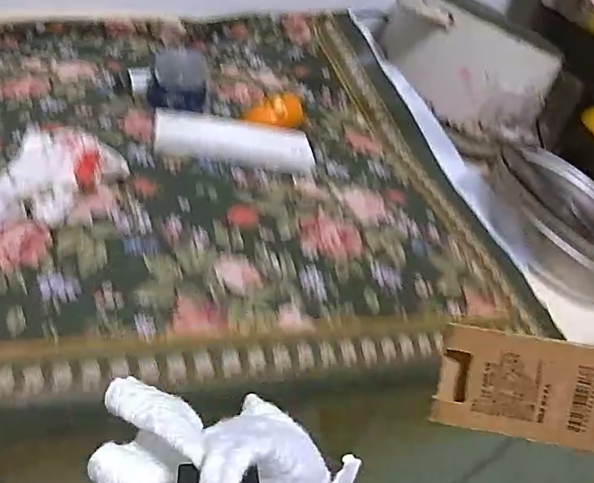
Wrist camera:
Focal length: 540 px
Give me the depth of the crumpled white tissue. ~123 mm
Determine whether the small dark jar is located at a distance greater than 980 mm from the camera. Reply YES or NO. NO
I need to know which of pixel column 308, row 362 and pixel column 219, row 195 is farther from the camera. Pixel column 219, row 195
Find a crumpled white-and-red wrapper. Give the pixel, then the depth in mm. column 50, row 173, 353 mm
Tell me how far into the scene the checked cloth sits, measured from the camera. Checked cloth not found
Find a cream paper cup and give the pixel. Not in this picture
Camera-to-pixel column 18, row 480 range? ~318 mm
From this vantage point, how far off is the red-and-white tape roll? Not in the image
